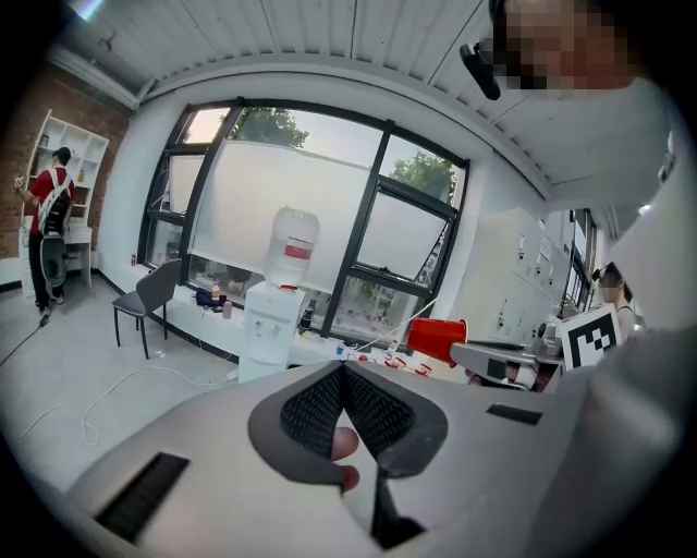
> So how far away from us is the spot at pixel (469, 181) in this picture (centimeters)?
approximately 131.8 centimeters
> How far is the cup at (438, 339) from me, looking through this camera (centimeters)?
approximately 19.8 centimeters
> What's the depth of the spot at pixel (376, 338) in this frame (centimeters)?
approximately 166.8 centimeters
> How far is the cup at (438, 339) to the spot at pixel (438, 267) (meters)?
approximately 1.538 meters
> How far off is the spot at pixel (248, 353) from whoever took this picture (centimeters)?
approximately 84.8 centimeters
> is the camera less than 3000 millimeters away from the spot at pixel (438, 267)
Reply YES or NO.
YES
